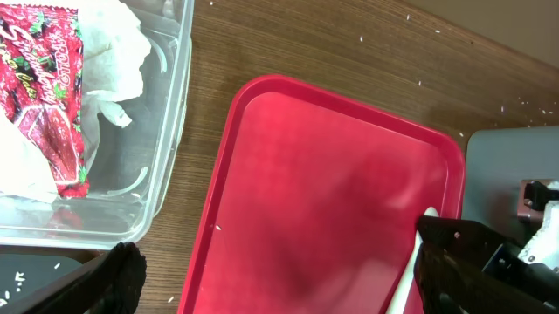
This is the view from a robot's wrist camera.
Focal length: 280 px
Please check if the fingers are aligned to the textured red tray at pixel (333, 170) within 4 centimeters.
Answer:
No.
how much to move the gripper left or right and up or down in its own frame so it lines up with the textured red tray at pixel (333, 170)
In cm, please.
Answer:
right by 5.9 and down by 7.8
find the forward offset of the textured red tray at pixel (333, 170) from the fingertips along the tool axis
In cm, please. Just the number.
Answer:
20.4
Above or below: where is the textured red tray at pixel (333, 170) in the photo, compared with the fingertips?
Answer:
Above.
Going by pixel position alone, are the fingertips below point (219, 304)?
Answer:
No.
